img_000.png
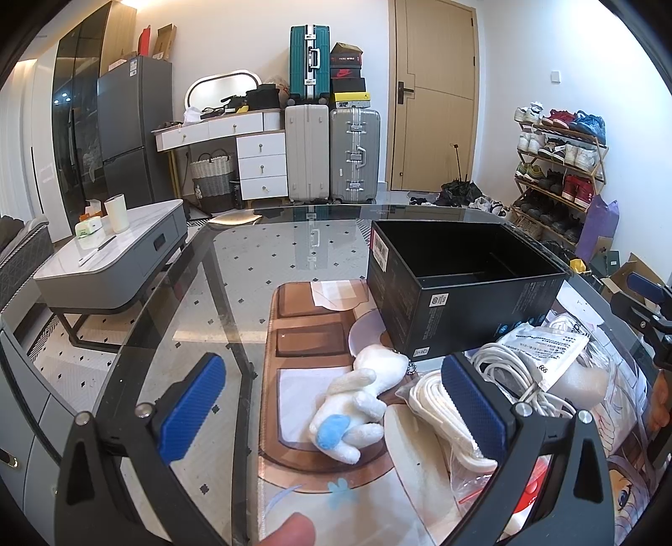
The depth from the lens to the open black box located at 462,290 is 15.8cm.
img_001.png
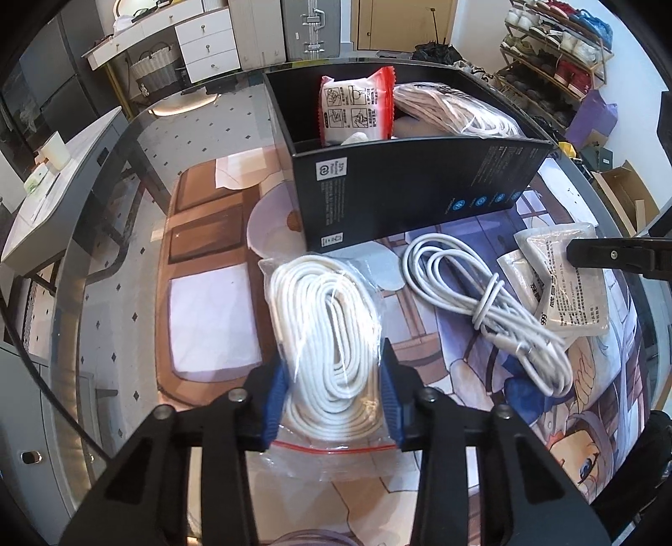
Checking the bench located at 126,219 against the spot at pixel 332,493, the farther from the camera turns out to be the bench located at 126,219.
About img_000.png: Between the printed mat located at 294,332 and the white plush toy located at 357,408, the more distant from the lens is the printed mat.
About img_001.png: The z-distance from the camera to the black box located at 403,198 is 12.7cm.
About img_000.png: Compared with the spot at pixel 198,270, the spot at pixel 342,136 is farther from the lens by 119.6cm.
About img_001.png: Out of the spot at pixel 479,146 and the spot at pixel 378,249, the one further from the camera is the spot at pixel 378,249.
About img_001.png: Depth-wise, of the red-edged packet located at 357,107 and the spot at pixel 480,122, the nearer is the spot at pixel 480,122.
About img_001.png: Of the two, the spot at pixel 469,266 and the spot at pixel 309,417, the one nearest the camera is the spot at pixel 309,417.
